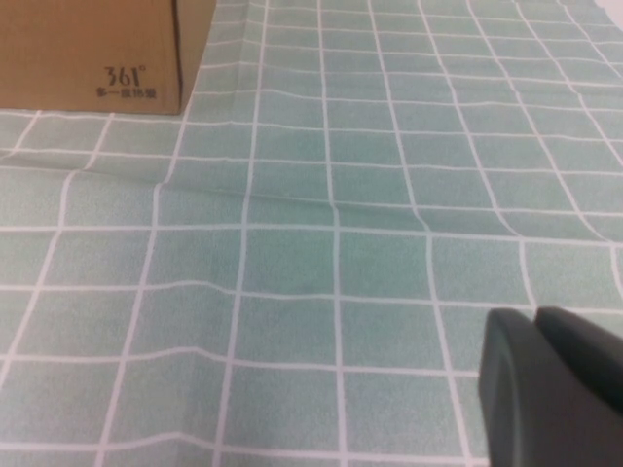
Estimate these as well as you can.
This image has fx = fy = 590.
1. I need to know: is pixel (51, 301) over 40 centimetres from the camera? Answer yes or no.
no
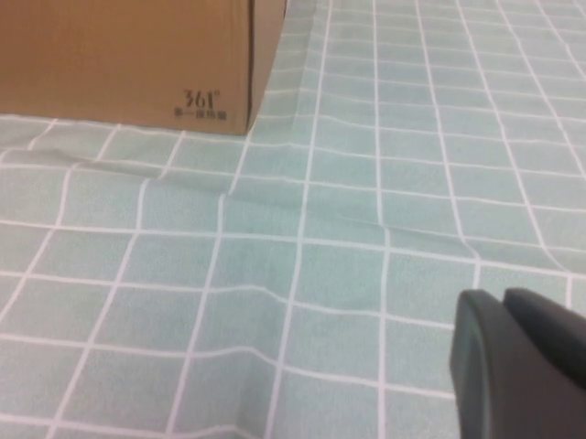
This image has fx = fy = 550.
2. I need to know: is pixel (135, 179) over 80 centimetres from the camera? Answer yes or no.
no
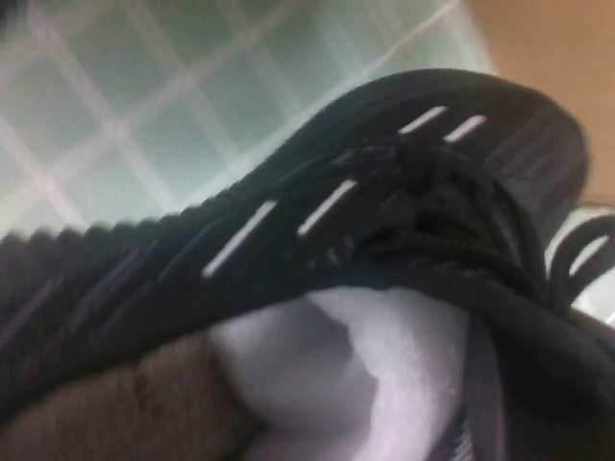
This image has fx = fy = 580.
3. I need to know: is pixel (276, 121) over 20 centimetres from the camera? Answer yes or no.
yes
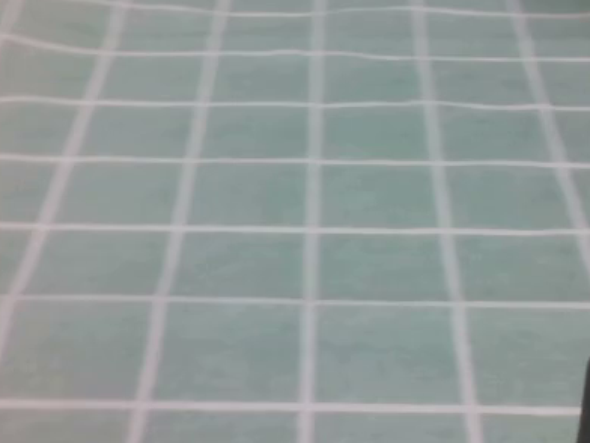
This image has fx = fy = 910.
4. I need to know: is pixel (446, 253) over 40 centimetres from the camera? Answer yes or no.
no
